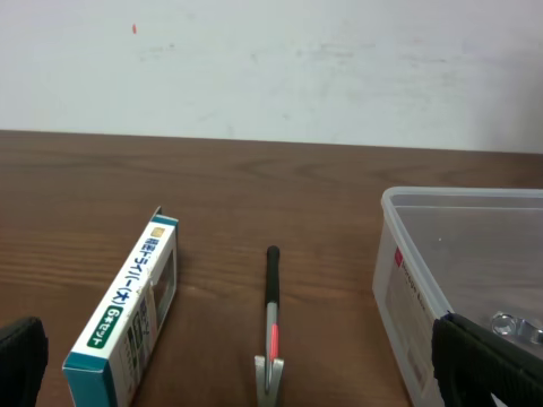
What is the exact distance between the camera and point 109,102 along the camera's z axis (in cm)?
57.6

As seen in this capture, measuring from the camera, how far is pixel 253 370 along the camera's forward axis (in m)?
0.266

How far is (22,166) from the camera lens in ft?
1.654

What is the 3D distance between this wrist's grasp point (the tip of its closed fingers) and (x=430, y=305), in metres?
0.137

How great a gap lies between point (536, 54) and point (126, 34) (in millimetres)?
578

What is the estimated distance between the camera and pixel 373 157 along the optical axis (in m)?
0.582

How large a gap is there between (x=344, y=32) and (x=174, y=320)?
0.434 m

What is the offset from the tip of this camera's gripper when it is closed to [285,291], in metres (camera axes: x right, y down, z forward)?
(0.019, 0.046, 0.239)

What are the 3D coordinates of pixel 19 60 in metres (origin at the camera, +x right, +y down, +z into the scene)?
(-0.388, -0.221, 0.540)

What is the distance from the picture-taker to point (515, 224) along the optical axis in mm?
324

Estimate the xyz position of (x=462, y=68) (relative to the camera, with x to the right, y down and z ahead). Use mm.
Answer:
(272, -193, 537)

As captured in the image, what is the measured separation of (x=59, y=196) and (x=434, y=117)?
550 mm

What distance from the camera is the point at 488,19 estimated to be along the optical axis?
1.642 ft

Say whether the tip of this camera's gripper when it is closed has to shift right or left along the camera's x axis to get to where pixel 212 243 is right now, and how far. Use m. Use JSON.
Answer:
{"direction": "left", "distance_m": 0.057}

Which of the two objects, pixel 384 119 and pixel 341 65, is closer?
pixel 341 65

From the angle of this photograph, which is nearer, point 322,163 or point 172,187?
point 172,187

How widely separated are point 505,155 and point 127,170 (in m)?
0.593

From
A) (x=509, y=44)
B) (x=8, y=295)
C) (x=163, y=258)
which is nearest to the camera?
(x=163, y=258)

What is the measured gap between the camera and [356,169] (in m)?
0.548

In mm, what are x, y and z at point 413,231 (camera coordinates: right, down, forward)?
(119, 23, 315)

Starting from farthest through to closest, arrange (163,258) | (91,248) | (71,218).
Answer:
(71,218) → (91,248) → (163,258)

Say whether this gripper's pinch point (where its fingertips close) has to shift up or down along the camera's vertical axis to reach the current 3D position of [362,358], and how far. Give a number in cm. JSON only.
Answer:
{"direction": "down", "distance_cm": 8.4}

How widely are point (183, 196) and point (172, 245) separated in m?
0.190

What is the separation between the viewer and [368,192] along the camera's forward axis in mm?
490

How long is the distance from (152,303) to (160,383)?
0.189 ft

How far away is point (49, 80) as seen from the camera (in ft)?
1.828
